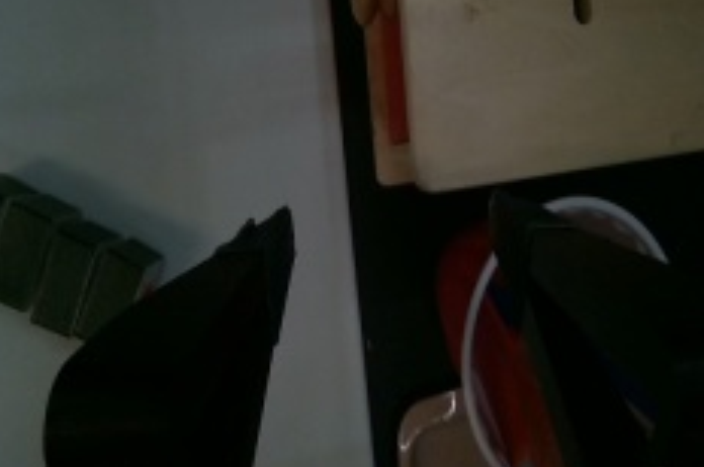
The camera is 27.4 cm above the work surface.
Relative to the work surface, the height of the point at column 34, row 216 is 3.3 cm.
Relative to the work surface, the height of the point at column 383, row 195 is 0.0 cm.
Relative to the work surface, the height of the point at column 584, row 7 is 8.6 cm.
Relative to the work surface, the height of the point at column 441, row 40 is 8.8 cm.
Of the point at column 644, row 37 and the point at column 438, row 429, the point at column 438, row 429 is lower.
